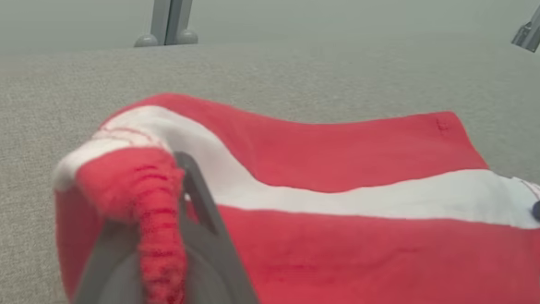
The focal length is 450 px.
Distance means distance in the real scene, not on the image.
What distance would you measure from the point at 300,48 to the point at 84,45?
35.6 centimetres

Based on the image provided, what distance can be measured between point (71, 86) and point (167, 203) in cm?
25.8

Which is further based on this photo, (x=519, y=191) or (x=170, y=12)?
(x=170, y=12)

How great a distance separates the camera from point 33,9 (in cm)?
55.9

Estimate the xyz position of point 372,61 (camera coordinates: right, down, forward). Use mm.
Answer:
(95, -86, 457)

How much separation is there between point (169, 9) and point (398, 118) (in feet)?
1.560

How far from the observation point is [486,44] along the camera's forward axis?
59.6 cm

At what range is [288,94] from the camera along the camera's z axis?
0.354 meters

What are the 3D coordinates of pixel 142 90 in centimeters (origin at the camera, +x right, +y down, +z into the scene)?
(-8.9, -4.4, 31.2)

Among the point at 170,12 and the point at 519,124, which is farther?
the point at 170,12

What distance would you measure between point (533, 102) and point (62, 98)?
40.9 cm

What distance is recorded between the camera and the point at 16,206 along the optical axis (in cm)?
19.9

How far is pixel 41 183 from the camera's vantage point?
0.215 meters

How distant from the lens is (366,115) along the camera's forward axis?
0.352m

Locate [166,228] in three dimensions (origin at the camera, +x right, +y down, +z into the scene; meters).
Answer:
(-0.017, 0.013, 0.075)

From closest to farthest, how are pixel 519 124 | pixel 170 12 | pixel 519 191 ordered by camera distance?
pixel 519 191 < pixel 519 124 < pixel 170 12

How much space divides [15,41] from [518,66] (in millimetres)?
615

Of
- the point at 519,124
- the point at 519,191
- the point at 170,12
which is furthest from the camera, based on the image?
the point at 170,12

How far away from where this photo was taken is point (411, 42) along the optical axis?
54.7cm

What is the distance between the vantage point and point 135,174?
8.2cm

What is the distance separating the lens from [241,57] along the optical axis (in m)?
0.404
